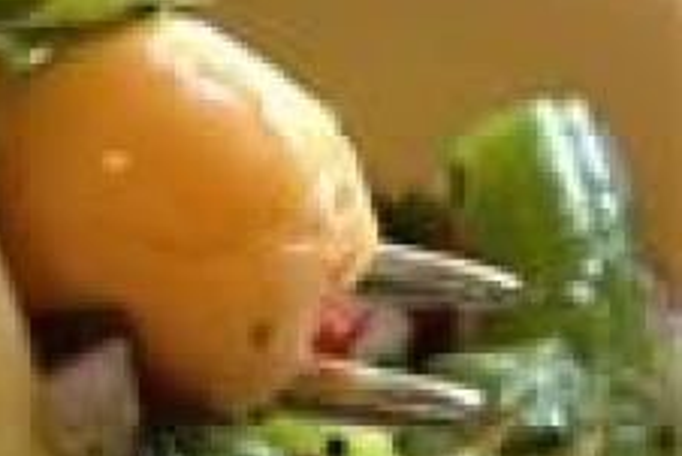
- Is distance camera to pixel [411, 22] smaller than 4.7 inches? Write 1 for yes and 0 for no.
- 0
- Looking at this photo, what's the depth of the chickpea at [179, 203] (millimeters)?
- 201 millimeters
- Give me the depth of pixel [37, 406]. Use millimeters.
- 201 millimeters
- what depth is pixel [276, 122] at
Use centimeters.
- 20.4 centimeters
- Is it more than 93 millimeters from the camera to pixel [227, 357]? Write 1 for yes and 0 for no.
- 1
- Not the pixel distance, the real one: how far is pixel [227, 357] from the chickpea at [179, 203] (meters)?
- 0.006 meters
